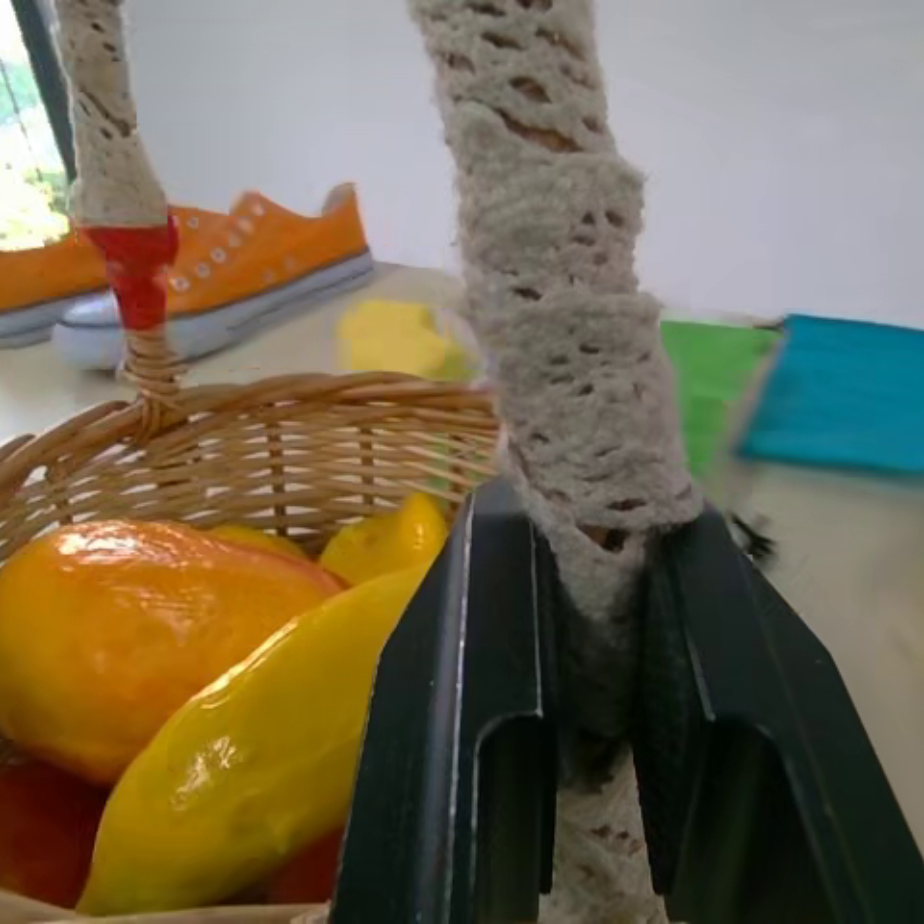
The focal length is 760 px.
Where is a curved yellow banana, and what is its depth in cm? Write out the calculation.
Location: (258, 753)
Endpoints: (212, 681), (332, 834)
Size in the image = √((332 - 212)² + (834 - 681)²) = 194 px
Real size ≈ 4.0 cm
Depth = focal length · real size / size in the image = 760 · 4.0 / 194 = 15.7 cm
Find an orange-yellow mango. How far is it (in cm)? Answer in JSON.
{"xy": [124, 638], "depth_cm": 18.9}
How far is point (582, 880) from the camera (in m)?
0.080
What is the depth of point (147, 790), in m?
0.145
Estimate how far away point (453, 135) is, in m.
0.069
